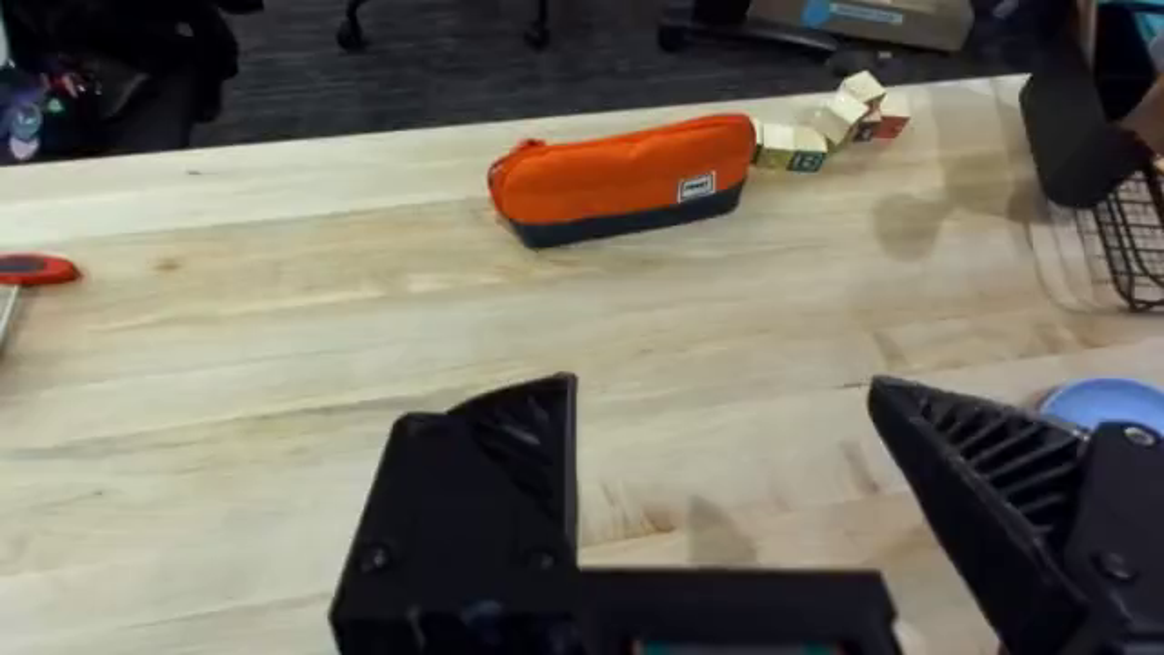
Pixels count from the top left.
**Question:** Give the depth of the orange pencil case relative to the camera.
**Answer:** 0.552m.

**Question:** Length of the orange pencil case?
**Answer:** 0.227m.

